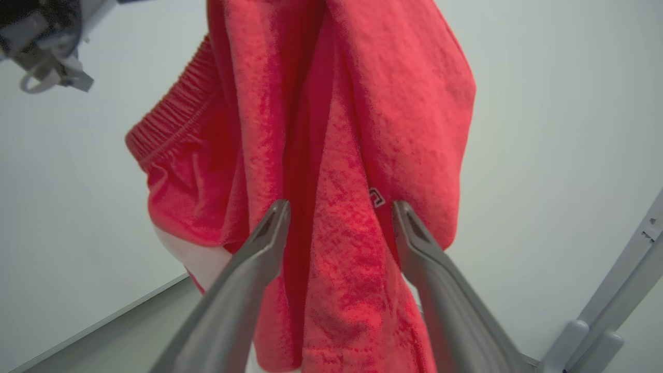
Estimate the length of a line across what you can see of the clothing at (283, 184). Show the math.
Actual size ≈ 15.6 cm
Edges: (148, 184), (458, 186)
Size in pixels = √((458 - 148)² + (186 - 184)²) = 310 px
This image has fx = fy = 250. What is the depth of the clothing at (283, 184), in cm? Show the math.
Distance from the camera = focal length · actual size / size in pixels = 250 · 15.6 / 310 = 12.6 cm
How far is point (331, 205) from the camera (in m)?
0.107
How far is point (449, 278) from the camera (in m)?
0.070
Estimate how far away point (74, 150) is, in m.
0.424
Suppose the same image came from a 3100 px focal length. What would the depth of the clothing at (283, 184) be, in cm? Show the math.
Distance from the camera = focal length · actual size / size in pixels = 3100 · 15.6 / 310 = 156.0 cm
